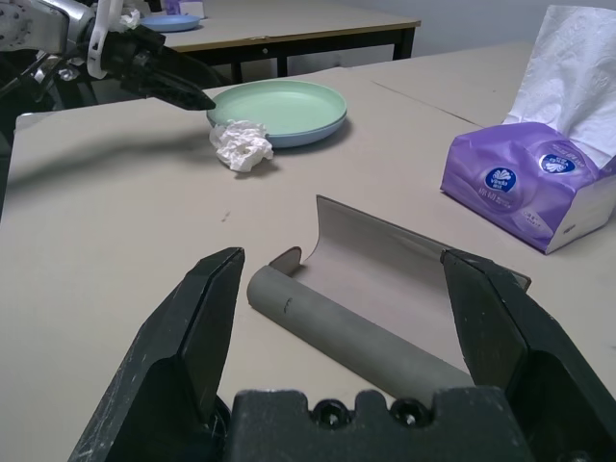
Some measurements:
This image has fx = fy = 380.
Query: I'm wondering whether the tissue near (241, 143) is less wide than 5 inches. (yes/no)
Result: yes
Query: Let me know the depth of the blue plate near (176, 23). Give it in inches.
Result: approx. 45.7 inches
